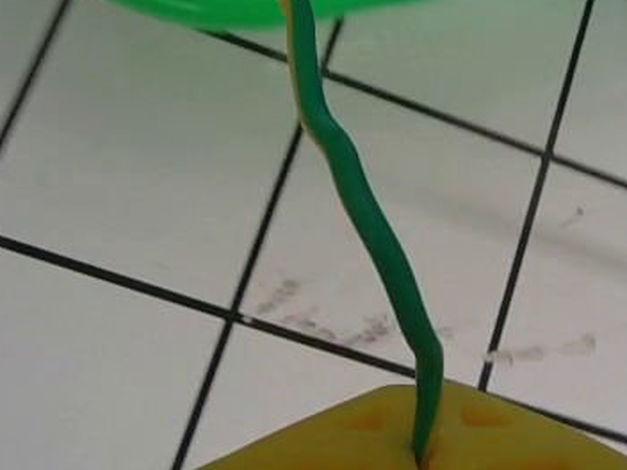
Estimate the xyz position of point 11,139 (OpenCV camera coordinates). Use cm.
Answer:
(-10.9, -3.5, 27.0)

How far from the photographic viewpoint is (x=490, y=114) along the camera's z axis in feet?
0.926

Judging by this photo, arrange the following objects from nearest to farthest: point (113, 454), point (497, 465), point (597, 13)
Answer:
point (497, 465), point (113, 454), point (597, 13)

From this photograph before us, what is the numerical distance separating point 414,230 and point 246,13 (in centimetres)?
12.4

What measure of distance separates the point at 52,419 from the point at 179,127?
0.366ft

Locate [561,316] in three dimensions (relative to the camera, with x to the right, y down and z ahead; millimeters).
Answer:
(100, 33, 279)

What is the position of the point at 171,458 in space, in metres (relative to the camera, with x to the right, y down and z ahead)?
(-0.049, 0.078, 0.267)

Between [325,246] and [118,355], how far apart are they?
0.083m

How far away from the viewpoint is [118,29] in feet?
0.903

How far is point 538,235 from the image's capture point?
0.919ft

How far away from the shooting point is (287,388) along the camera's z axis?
271 millimetres

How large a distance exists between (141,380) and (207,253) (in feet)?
0.163

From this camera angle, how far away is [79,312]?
0.879 ft

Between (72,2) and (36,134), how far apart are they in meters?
0.052

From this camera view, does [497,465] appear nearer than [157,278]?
Yes

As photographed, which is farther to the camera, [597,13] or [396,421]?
[597,13]

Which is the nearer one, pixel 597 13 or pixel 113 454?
pixel 113 454

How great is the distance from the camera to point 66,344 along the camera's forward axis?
0.876 feet

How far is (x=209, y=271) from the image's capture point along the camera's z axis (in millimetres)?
272

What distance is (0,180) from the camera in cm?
26.9

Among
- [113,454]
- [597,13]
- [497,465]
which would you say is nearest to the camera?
[497,465]

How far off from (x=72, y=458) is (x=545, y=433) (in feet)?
0.734

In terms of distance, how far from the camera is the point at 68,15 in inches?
10.80
